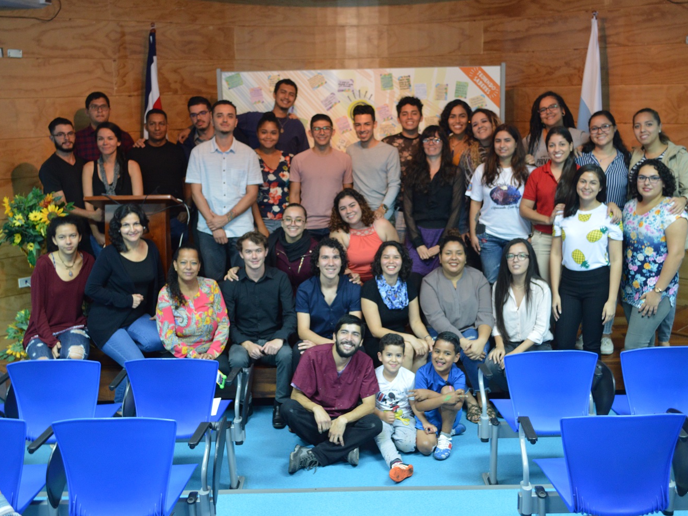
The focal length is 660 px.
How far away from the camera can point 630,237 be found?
4.07m

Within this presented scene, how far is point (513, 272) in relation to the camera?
4.10 metres

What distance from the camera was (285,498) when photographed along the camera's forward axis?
3157 millimetres

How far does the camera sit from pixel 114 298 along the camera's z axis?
4122 mm

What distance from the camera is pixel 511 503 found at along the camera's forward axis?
10.1 feet

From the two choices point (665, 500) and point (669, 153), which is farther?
point (669, 153)

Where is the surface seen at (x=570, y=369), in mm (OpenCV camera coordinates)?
(1117, 551, 3264)

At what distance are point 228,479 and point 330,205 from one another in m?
2.14

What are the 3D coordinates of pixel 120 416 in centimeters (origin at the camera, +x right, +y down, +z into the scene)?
(-115, 81, 341)

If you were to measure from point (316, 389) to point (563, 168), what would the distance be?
83.0 inches

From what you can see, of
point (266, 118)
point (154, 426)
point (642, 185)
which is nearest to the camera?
point (154, 426)

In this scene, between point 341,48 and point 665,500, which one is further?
point 341,48

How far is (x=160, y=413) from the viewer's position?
3.26 meters

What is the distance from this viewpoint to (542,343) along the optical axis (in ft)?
13.6

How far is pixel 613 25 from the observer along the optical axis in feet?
18.7

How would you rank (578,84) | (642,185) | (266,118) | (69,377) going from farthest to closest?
1. (578,84)
2. (266,118)
3. (642,185)
4. (69,377)

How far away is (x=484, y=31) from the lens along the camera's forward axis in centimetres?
635

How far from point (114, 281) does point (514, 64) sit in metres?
4.19

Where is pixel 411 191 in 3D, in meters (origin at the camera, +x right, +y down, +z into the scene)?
(0.48, -0.47, 4.72)

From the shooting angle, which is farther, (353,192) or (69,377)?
(353,192)

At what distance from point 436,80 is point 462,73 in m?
0.23

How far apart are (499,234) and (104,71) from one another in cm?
379

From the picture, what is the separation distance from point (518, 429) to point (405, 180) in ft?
7.03
